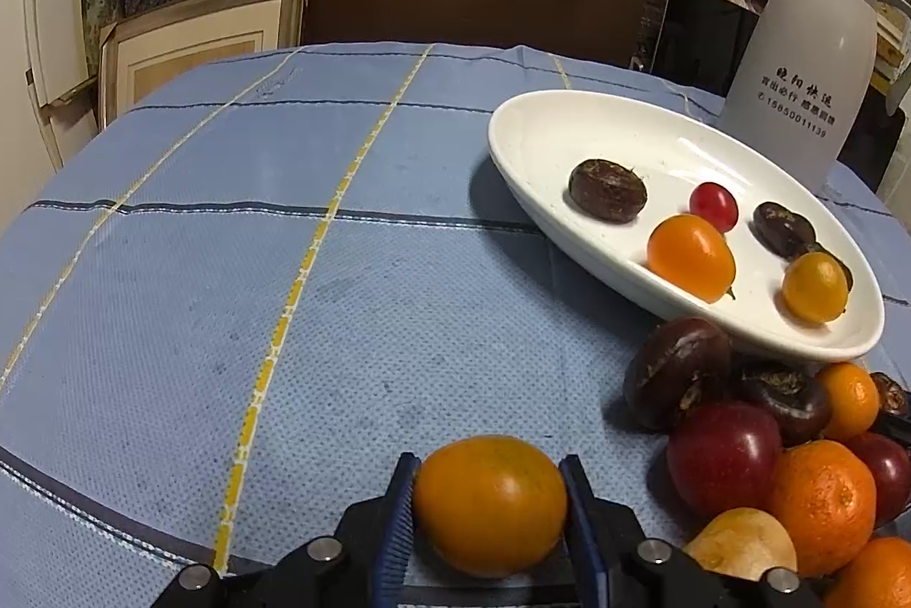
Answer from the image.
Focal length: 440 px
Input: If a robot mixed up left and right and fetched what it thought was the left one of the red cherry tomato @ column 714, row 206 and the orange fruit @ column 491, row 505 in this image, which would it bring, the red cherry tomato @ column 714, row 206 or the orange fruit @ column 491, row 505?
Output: the red cherry tomato
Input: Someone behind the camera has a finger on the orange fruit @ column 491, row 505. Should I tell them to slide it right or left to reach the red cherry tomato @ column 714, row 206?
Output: right
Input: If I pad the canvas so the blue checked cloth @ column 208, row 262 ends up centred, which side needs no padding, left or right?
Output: right
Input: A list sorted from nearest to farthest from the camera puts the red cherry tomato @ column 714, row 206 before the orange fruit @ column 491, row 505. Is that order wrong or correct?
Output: wrong
